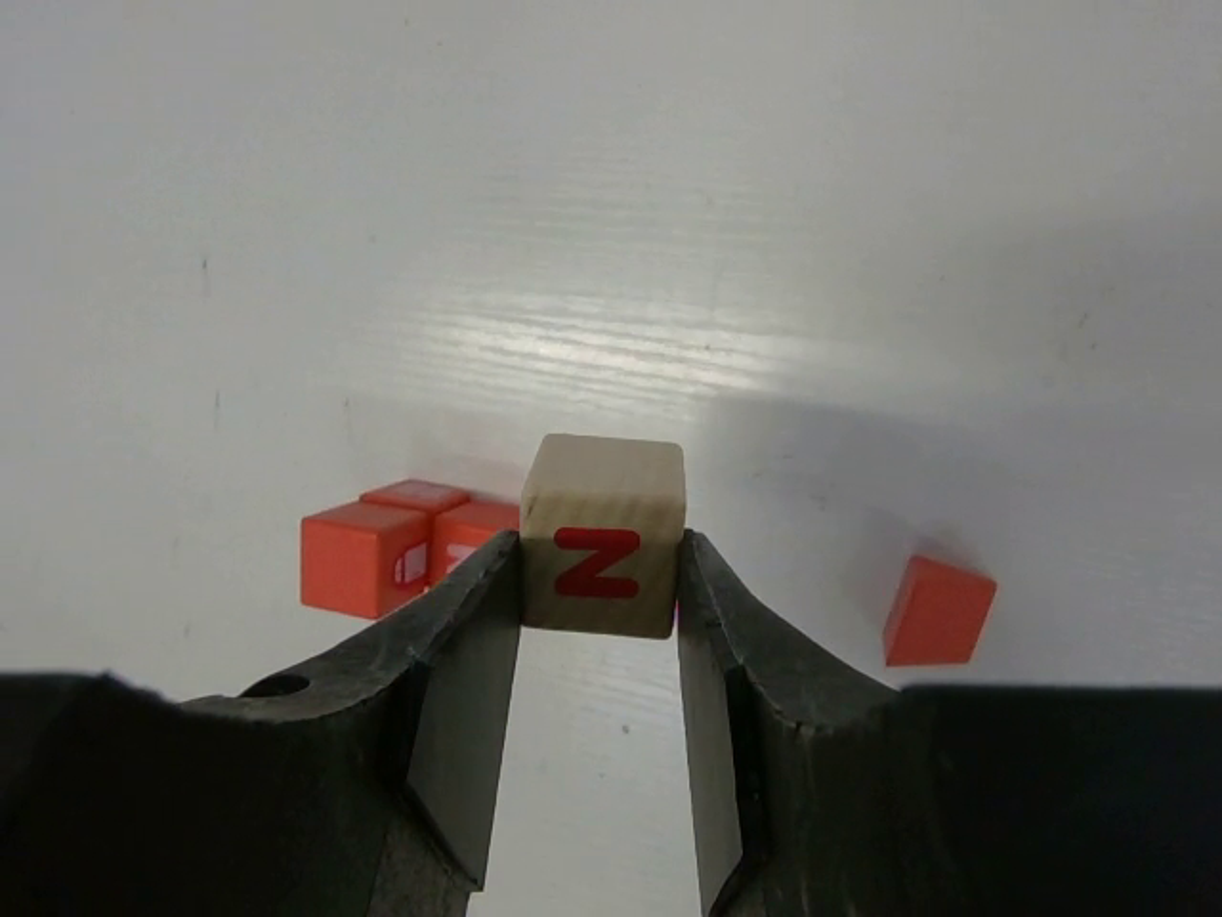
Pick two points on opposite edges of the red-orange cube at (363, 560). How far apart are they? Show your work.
Physical span ≈ 3.9 cm
Endpoints: (300, 560), (426, 560)
Span in the image = 426 - 300 = 126 px
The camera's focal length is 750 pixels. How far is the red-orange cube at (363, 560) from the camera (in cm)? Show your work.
Depth = focal length * physical span / span in the image = 750 * 3.9 / 126 = 23.2 cm
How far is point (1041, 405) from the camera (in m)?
0.226
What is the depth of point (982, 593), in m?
0.233
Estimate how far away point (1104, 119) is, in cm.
21.2
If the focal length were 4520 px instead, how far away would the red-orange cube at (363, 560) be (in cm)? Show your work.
Depth = focal length * physical span / span in the image = 4520 * 3.9 / 126 = 139.9 cm
